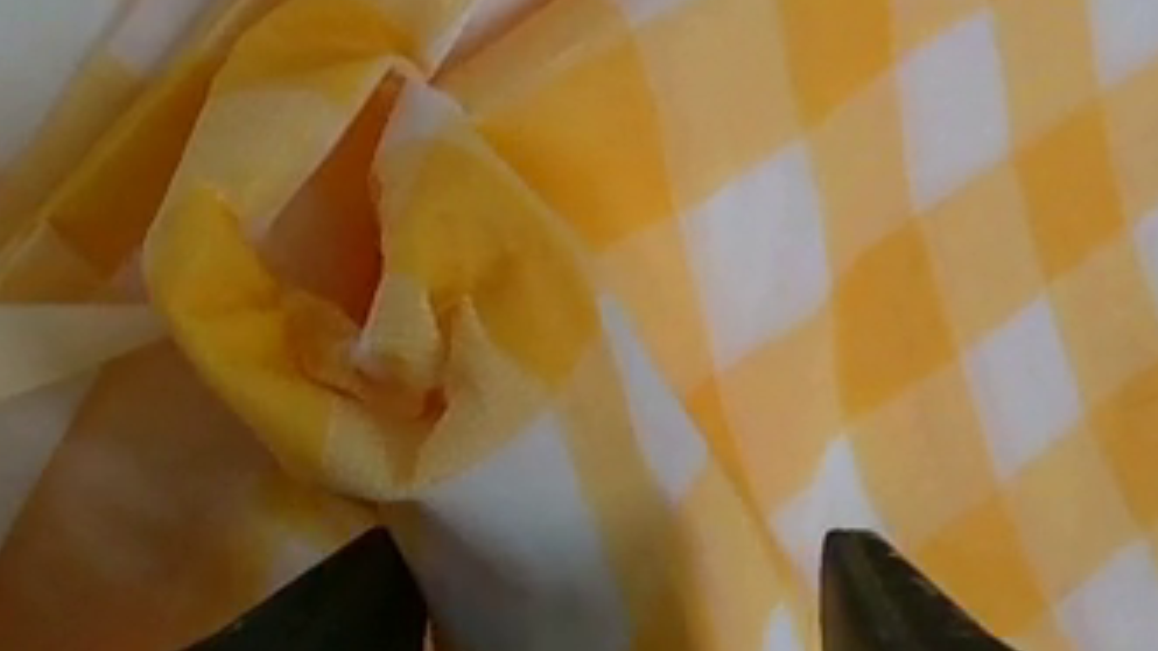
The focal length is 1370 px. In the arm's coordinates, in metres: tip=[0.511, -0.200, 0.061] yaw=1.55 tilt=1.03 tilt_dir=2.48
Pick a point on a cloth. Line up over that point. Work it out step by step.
Cloth: at (704, 54)
Going straight down, the gripper lands at: (640, 553)
Gap right in the image ≈ 0.027 m
Gap up in the image ≈ 0.057 m
Image right, in the arm's axes = (cos(yaw), sin(yaw)) = (cos(1.55), sin(1.55)) = (0.021, 1.000)
Image up, in the arm's axes = (-sin(yaw), cos(yaw)) = (-1.000, 0.021)
Move = gap right × image right + gap up × image up = 0.027 × (0.021, 1.000) + 0.057 × (-1.000, 0.021) = (-0.056, 0.028) m
Target = tip + move = (0.511, -0.200) + (-0.056, 0.028) = (0.455, -0.172) m
Distance to move = √((-0.056)² + 0.028²) = 0.063 m
Lined up already (within 0.02 m)? 0.063 ≥ 0.02, so no
